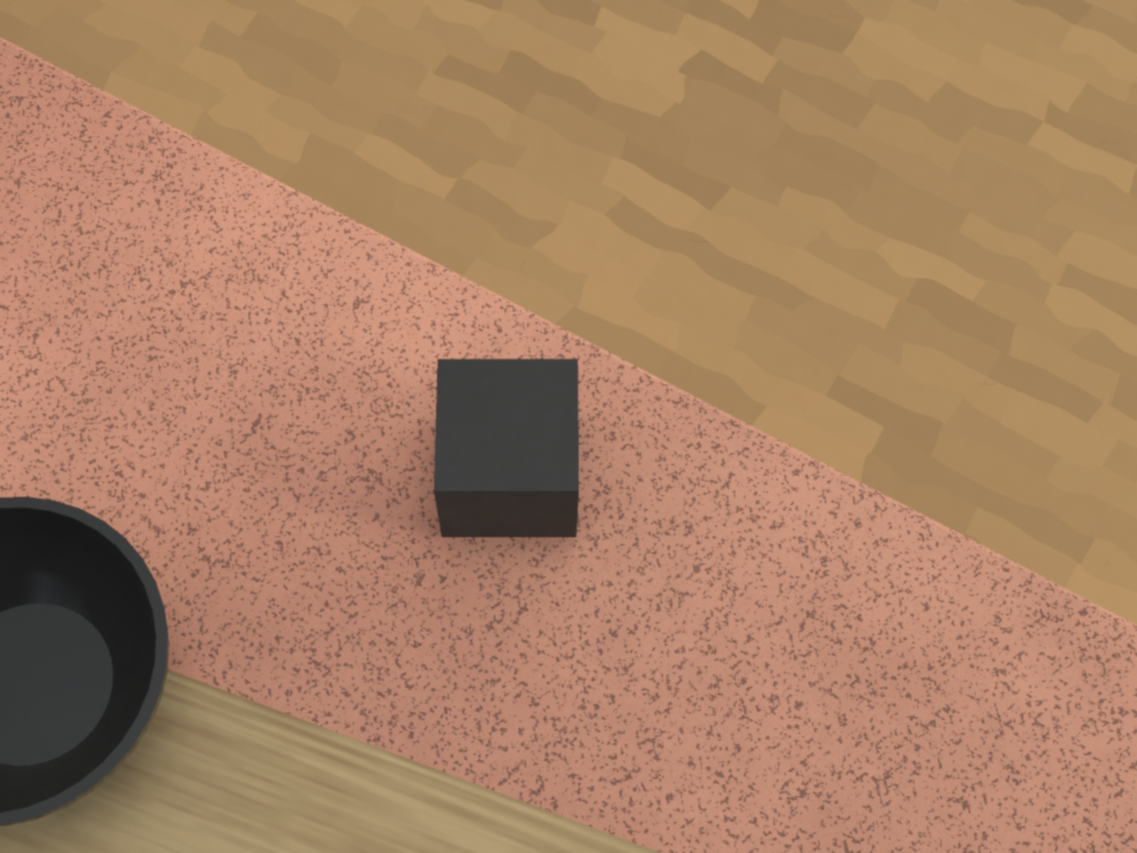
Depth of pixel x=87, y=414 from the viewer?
It's roughly 48.4 centimetres from the lens.

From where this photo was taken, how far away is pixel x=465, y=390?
Roughly 44.8 centimetres from the viewpoint.

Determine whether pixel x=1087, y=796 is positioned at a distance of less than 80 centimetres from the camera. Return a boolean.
True

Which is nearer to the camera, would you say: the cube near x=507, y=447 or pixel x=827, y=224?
I'd say the cube near x=507, y=447.

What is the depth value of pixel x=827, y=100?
Approximately 154.4 centimetres.

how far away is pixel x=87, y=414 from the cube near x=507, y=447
Around 12.9 centimetres, point to point.

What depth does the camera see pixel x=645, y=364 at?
Roughly 144.1 centimetres.

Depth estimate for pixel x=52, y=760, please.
I'd say 44.2 centimetres.

